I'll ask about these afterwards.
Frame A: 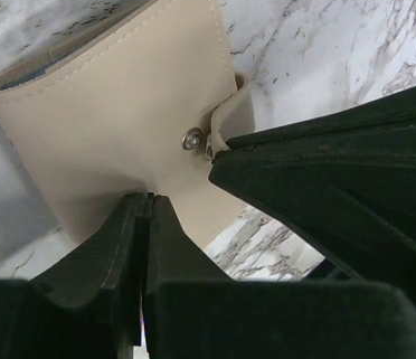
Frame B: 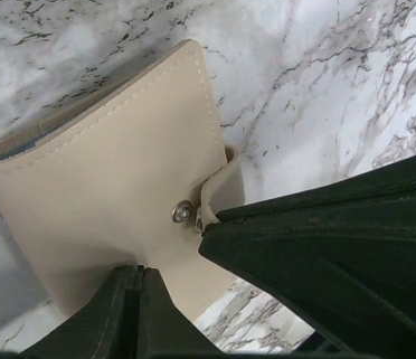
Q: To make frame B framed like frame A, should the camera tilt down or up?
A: down
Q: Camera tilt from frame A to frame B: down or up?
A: up
